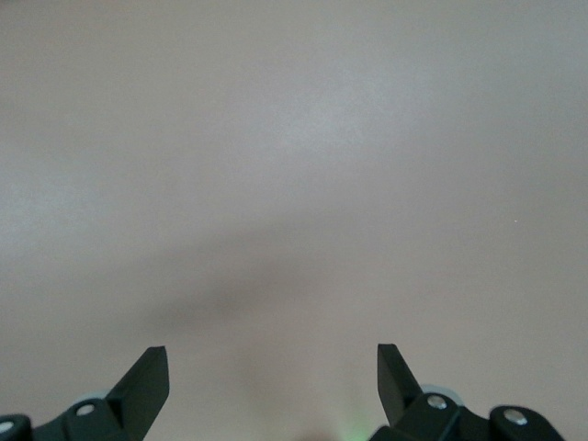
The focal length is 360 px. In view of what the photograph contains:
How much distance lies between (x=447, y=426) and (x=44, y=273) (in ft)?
2.430

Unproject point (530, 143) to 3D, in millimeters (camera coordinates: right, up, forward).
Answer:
(412, 138, 619)

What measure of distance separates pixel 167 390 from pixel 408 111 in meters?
0.587

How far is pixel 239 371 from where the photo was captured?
0.661m

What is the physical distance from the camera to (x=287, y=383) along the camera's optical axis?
663 mm

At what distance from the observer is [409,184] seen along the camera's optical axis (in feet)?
2.061

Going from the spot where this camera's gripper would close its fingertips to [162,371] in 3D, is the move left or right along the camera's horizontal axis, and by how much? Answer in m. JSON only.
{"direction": "left", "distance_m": 0.044}

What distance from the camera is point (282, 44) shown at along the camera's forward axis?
0.607 metres

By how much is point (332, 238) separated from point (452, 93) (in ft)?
1.070

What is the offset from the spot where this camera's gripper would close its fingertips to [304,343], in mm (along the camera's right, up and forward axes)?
(26, -165, 494)

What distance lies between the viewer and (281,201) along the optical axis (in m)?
0.637

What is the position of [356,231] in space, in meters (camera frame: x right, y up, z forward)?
(0.109, -0.018, 0.641)

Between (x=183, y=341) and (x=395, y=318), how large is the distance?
15.49 inches

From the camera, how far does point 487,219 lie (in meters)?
0.634

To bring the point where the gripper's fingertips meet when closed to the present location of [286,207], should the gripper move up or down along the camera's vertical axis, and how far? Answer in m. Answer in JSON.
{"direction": "up", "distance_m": 0.086}

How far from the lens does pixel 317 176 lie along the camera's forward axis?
0.632 meters

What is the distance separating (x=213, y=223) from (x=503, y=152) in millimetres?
528

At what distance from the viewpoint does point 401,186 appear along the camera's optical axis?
2.069 ft

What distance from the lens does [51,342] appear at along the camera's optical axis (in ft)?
2.122

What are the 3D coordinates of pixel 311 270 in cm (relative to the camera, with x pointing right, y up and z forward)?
(2.8, -8.9, 64.9)

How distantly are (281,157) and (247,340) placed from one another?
34.1cm

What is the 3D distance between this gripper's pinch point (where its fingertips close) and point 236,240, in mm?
492
